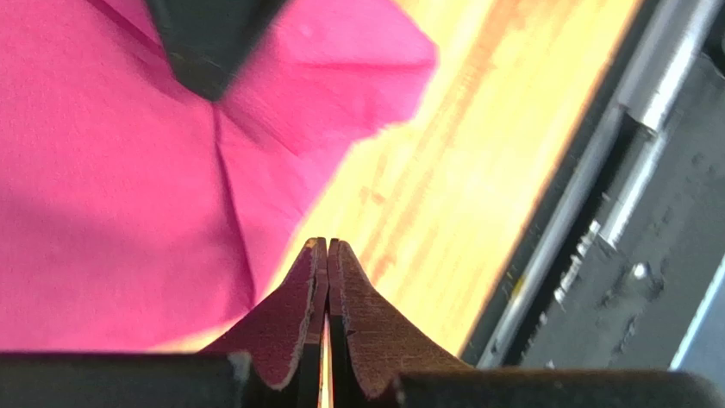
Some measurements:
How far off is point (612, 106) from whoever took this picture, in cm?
25.4 centimeters
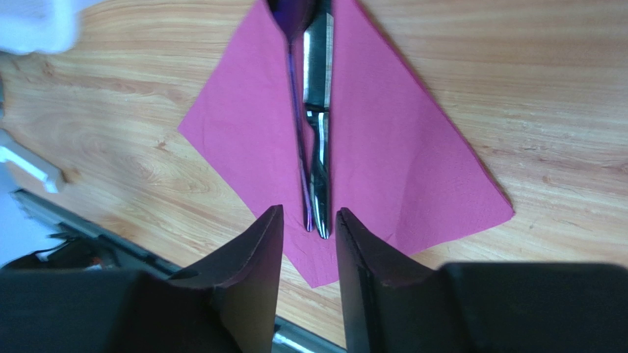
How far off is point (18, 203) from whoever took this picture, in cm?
76.9 centimeters
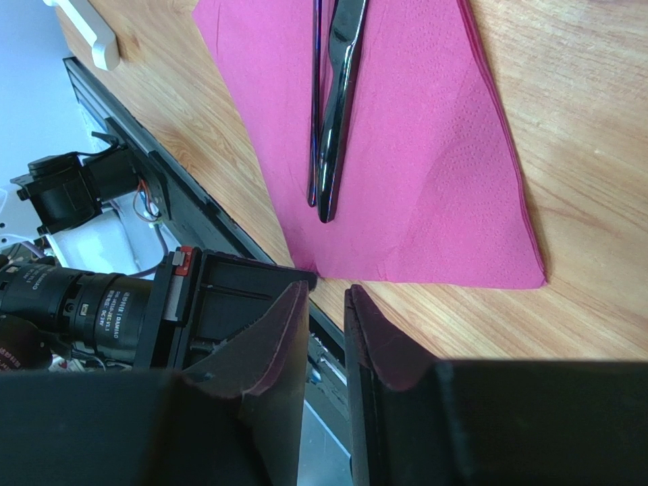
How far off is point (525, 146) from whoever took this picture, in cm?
15.1 centimeters
